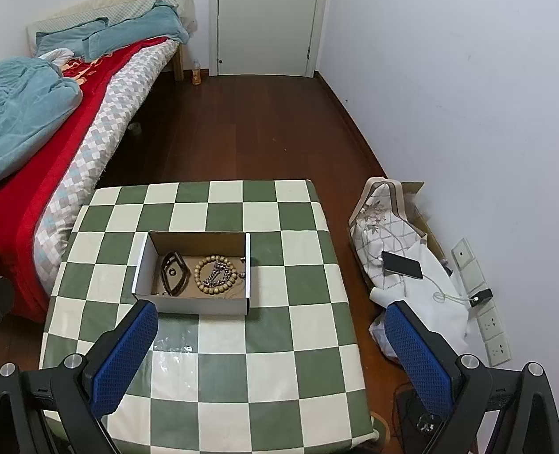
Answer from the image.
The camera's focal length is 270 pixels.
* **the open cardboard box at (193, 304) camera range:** 395 mm.
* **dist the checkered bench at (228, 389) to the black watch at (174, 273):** 225 mm.
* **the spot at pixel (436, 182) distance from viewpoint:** 919 mm.
